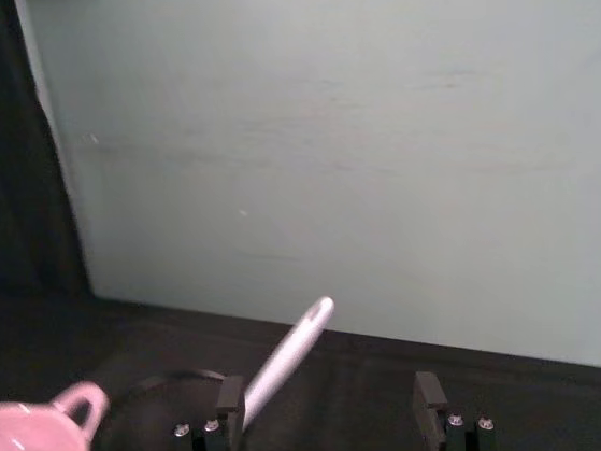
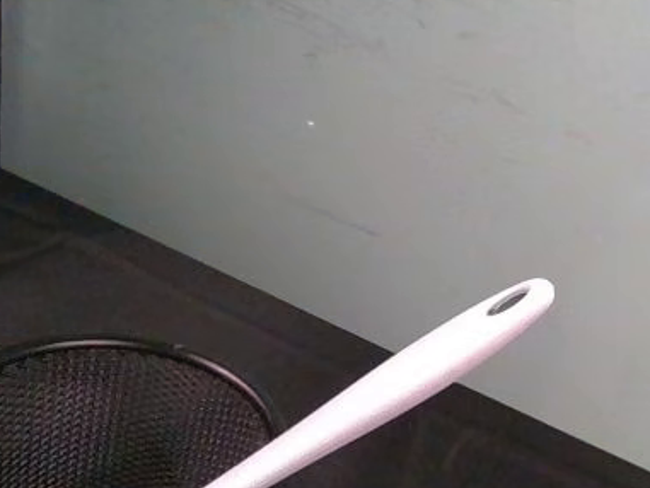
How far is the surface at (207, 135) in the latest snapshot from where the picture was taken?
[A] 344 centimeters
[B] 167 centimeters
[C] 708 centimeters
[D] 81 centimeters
D
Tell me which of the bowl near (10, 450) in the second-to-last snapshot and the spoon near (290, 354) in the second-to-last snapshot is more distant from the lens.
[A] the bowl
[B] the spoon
A
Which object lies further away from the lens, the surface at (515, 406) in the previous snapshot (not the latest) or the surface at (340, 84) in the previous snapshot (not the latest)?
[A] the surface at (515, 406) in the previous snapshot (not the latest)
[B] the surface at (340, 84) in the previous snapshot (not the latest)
B
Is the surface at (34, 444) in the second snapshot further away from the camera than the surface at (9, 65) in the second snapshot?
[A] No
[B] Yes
A
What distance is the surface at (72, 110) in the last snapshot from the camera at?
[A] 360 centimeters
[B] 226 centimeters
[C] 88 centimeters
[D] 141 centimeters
C
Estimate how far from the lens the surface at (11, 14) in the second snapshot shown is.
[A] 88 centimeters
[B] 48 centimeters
A
